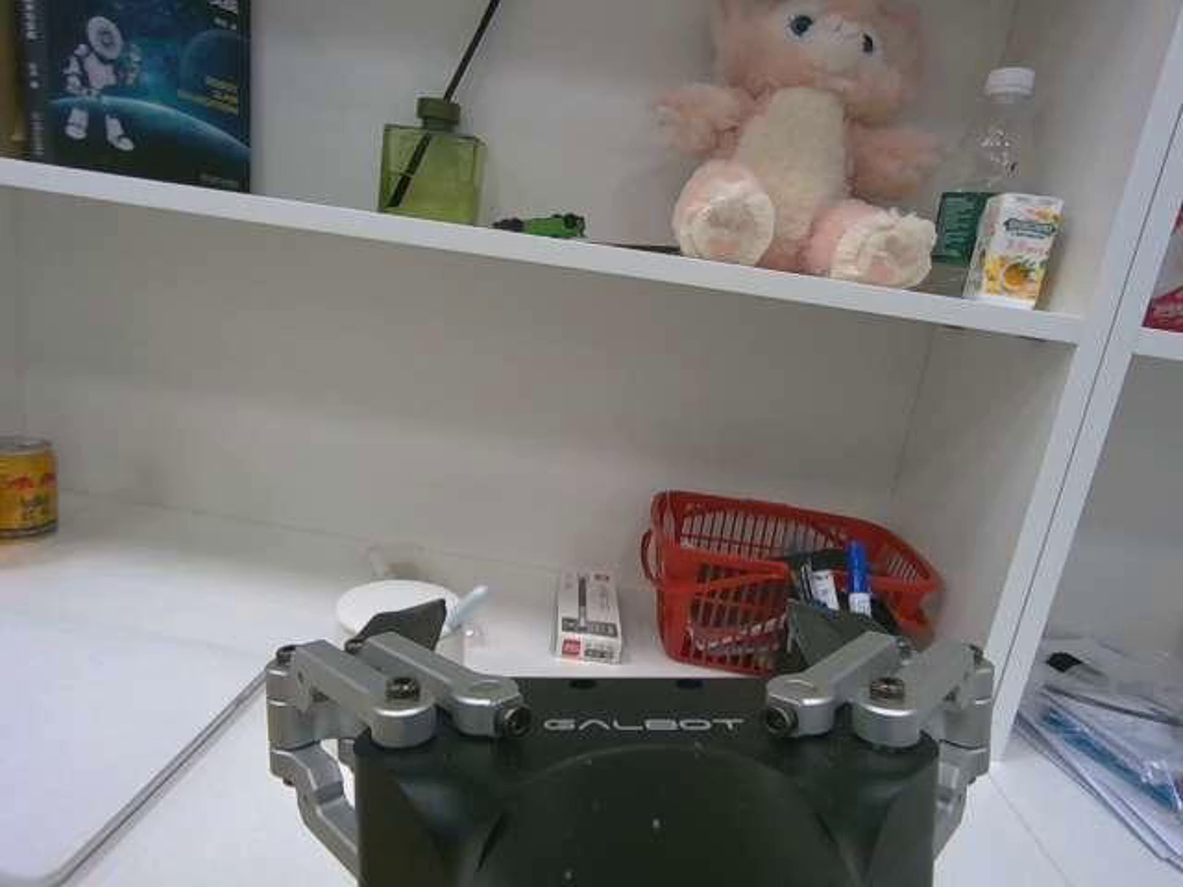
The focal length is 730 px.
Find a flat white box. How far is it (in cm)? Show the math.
Pixel: (592, 614)
Endpoints: (557, 619), (620, 619)
Apparent size = 620 - 557 = 63 px
Physical size ~ 5.8 cm
Depth = focal length * physical size / apparent size = 730 * 5.8 / 63 = 67.2 cm
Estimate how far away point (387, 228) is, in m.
0.45
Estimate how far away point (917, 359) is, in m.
0.73
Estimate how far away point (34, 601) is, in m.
0.59
